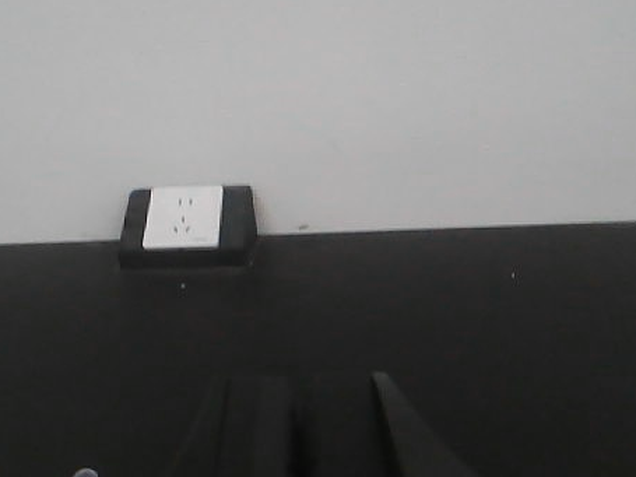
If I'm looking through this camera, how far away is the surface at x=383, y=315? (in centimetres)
roughly 65.8 centimetres
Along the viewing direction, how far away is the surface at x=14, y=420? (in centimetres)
roughly 53.8 centimetres
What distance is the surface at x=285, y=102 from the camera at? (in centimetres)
roughly 77.7 centimetres
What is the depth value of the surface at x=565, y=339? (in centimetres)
roughly 61.0 centimetres
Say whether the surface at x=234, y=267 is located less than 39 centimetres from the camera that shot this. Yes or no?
no
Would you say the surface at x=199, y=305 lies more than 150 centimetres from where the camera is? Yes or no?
no
